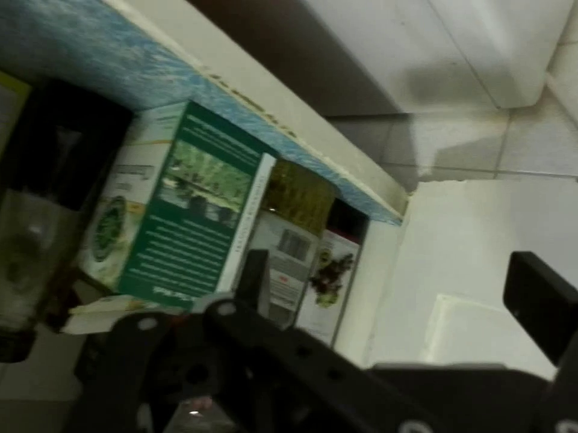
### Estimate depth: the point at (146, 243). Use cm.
24.1 centimeters.

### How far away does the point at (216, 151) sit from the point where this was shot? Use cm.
26.1 centimeters.

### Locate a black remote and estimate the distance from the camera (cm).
This image doesn't seem to have a black remote in it.

